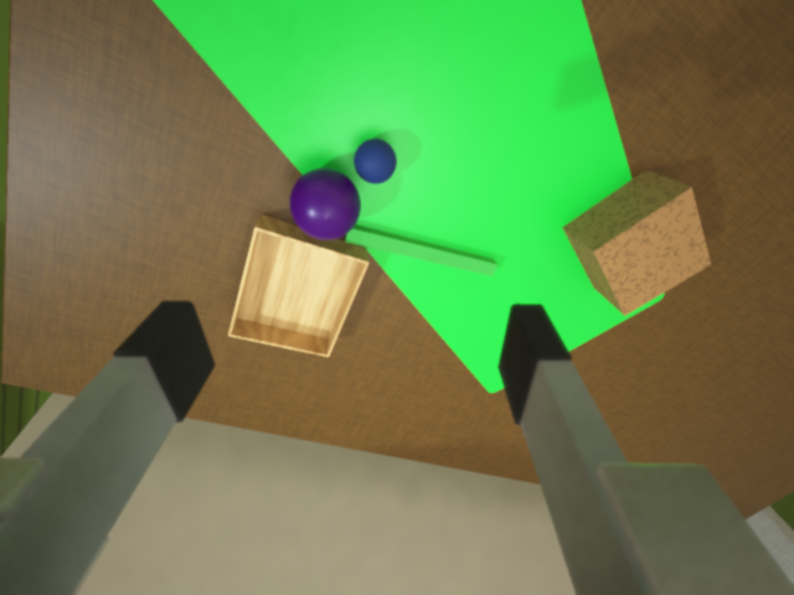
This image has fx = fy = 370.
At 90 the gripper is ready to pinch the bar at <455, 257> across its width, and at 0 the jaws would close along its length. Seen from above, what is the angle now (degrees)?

18

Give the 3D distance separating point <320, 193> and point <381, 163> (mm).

50

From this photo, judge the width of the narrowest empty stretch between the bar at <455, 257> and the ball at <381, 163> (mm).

42

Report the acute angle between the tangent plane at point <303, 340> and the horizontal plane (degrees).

89

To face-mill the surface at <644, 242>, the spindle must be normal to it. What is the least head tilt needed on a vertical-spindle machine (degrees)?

0

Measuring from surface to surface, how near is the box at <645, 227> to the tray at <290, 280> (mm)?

188

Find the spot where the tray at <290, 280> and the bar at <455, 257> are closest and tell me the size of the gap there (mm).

5

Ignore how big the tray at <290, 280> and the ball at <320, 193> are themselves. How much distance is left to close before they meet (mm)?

9

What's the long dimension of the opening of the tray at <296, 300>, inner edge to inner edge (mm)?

107

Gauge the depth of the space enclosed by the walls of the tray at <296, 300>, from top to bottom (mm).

26

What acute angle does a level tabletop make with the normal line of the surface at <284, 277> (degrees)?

90

